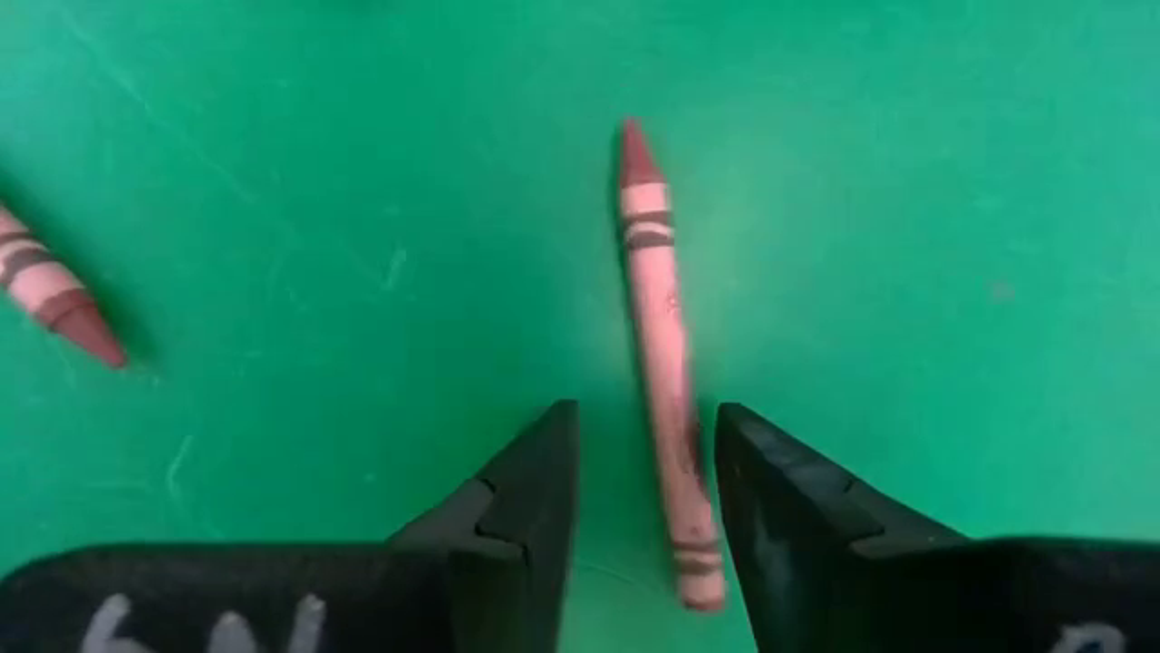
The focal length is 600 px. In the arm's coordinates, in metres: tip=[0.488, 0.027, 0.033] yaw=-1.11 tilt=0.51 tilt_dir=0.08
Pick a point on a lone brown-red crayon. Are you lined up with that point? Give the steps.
Lone brown-red crayon: pixel (657, 345)
Where the gripper would land: (634, 429)
Gap right in the picture ≈ 0.002 m
Gap up in the picture ≈ 0.015 m
Picture right, in the arm's axes = (cos(yaw), sin(yaw)) = (cos(-1.11), sin(-1.11)) = (0.445, -0.896)
Picture up, in the arm's axes = (-sin(yaw), cos(yaw)) = (0.896, 0.445)
Move = gap right · picture right + gap up · picture up = 0.002 · (0.445, -0.896) + 0.015 · (0.896, 0.445) = (0.014, 0.005) m
New position = tip + move = (0.488, 0.027) + (0.014, 0.005) = (0.502, 0.032) m
Distance to move = √(0.014² + 0.005²) = 0.015 m
Lined up (within 0.02 m)? 0.015 < 0.02, so yes
